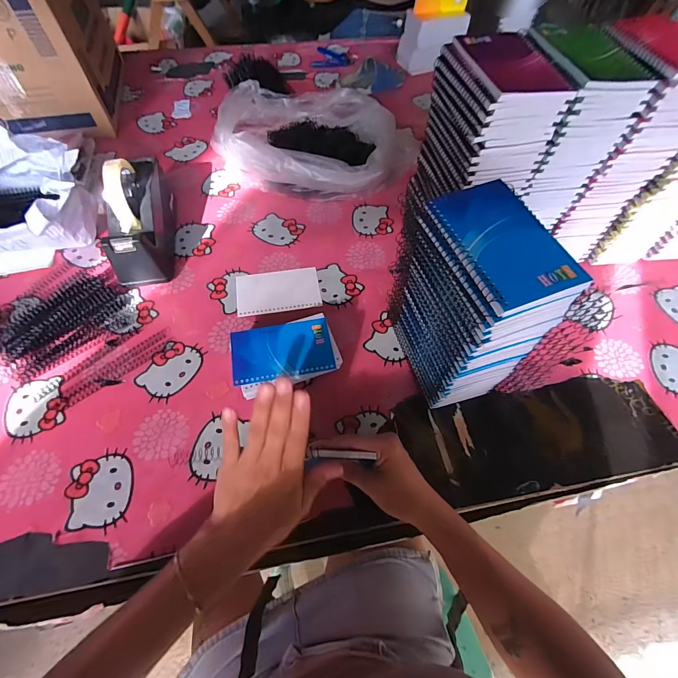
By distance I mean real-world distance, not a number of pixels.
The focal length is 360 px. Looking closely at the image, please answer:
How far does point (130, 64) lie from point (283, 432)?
1117 mm

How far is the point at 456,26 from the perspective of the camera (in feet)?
2.944

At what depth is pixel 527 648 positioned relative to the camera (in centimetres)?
32.4

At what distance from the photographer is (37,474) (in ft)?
1.385

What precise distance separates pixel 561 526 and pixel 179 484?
4.229ft

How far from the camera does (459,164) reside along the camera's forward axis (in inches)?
16.34

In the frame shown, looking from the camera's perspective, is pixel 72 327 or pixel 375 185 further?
pixel 375 185

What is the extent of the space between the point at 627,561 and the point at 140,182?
173.2 cm

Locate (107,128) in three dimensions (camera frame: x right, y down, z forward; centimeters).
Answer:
(-49.8, -45.2, 76.4)

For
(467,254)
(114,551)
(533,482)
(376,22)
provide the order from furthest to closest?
(376,22)
(533,482)
(114,551)
(467,254)

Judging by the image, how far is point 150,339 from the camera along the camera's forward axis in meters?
0.519

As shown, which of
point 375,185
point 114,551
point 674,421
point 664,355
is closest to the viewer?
point 114,551

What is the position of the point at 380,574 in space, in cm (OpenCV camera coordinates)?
(6.1, 34.8, 52.7)

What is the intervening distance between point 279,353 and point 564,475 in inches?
14.97

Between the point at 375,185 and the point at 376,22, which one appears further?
the point at 376,22

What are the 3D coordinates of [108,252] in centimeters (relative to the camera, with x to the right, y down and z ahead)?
(-32.6, -12.3, 50.3)

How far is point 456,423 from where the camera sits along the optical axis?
1.530 feet

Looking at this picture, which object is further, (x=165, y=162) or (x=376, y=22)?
(x=376, y=22)

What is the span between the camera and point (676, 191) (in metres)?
0.484

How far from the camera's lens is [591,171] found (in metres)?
0.451

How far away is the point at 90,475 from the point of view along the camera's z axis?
42.4 centimetres

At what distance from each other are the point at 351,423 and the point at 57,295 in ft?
1.548

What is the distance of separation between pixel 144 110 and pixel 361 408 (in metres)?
0.883
